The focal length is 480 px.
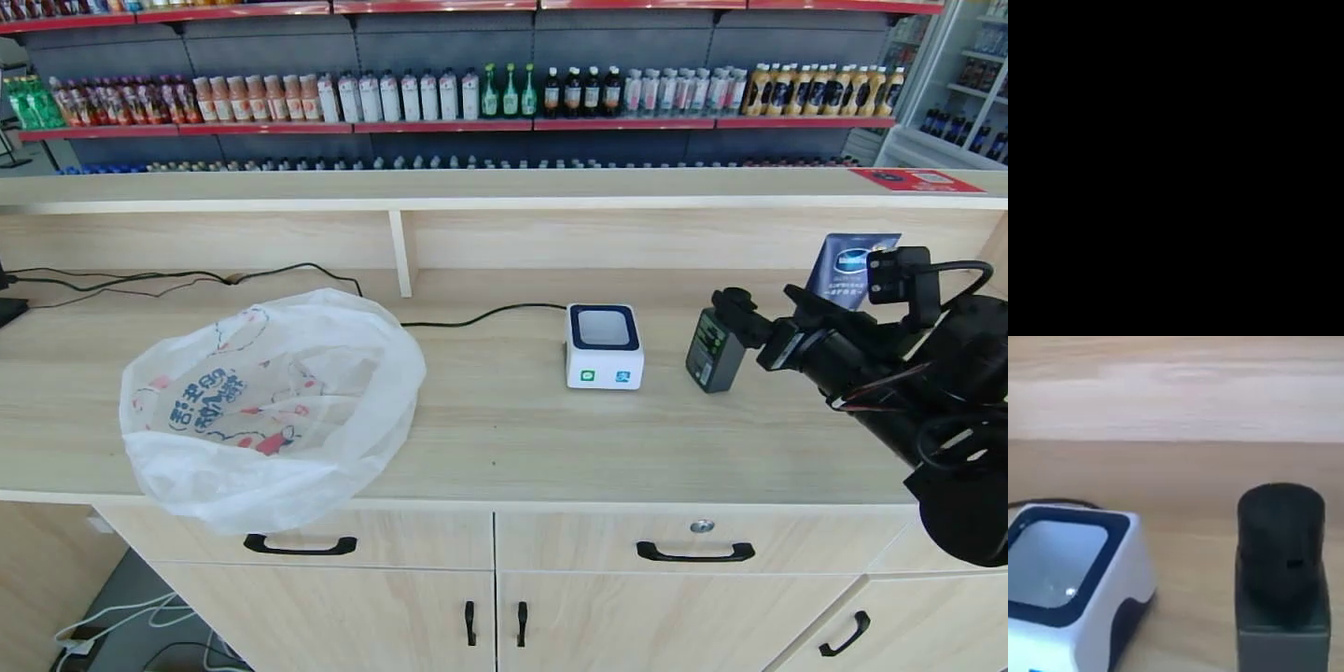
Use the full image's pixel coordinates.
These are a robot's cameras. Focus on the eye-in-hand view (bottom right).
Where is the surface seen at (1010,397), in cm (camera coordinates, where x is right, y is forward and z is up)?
(-19.6, 56.3, 12.4)

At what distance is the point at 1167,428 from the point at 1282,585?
0.38 m

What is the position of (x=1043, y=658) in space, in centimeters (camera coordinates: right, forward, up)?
(-6.9, 23.9, -8.0)

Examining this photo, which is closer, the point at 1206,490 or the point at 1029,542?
the point at 1029,542

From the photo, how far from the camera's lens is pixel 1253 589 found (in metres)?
0.17

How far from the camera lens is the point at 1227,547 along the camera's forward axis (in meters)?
0.38

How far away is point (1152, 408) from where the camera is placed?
51.5cm

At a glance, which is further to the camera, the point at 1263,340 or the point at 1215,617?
the point at 1263,340

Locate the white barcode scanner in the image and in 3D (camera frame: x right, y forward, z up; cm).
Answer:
[1052,605], at (-7.0, 26.1, -5.7)

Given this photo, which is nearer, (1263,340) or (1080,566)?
(1080,566)

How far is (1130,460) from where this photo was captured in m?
0.51

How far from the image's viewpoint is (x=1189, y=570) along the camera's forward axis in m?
0.36

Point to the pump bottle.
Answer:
[1282,642]

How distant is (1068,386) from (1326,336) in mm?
267

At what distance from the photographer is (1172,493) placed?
44.9 centimetres

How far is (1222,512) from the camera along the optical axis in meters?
0.41

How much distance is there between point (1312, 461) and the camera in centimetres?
45.9

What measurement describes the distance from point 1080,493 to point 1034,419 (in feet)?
0.50

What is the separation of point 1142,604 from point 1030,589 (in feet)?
0.24
